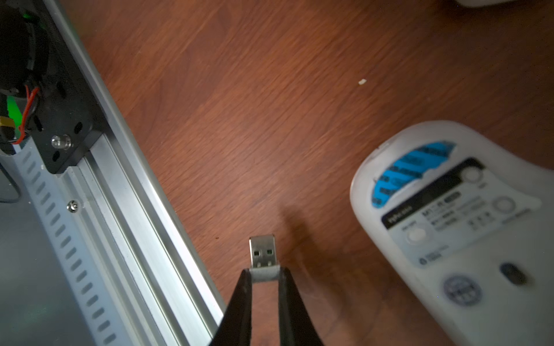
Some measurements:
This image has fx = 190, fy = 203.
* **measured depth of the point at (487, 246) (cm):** 7
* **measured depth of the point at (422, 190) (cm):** 8
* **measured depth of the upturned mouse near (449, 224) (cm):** 7
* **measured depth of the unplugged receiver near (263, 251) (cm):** 10
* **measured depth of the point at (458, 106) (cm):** 9
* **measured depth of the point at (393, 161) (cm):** 8
